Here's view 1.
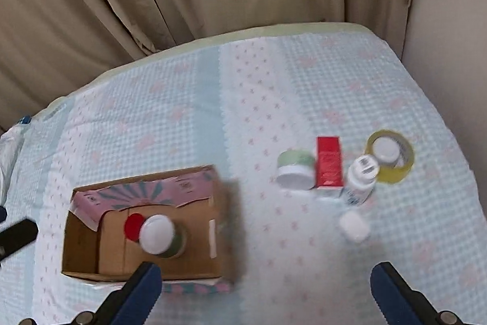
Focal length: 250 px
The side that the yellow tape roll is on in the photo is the right.
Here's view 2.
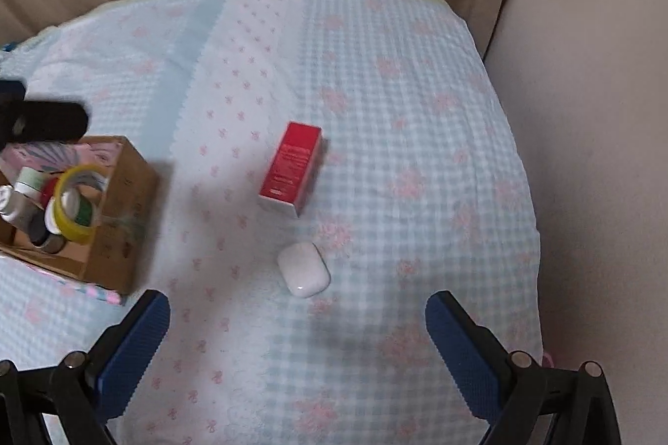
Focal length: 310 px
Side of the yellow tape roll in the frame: left.
